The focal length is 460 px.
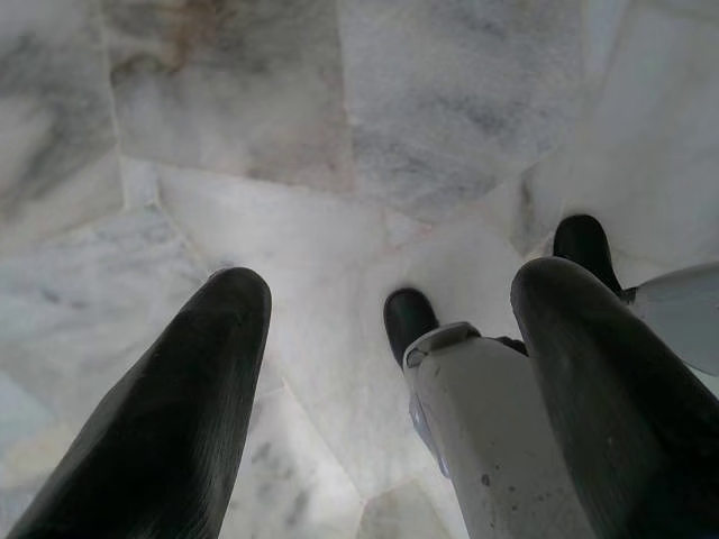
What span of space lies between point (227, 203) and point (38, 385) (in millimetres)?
385

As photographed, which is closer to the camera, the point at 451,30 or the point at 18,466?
the point at 451,30

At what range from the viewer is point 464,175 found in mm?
619

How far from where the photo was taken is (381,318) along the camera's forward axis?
642mm

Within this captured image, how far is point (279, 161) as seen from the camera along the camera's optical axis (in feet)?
2.024

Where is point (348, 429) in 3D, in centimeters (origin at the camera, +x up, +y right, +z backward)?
(-23.0, -2.1, -65.9)

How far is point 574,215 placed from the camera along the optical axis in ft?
2.054

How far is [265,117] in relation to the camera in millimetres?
610

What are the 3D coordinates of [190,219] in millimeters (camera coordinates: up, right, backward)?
(70, -238, -627)

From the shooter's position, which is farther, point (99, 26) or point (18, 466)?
point (18, 466)

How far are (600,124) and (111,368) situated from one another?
762mm

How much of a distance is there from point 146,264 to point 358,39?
0.420 m

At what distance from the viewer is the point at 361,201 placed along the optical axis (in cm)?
62.4

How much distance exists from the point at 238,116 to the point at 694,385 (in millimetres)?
622

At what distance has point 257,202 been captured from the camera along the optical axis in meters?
0.624

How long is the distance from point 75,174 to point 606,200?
0.727 m

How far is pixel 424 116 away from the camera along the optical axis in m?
0.609

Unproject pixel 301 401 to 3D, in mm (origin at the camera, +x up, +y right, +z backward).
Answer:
(-188, -89, -655)

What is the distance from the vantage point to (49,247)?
631 mm
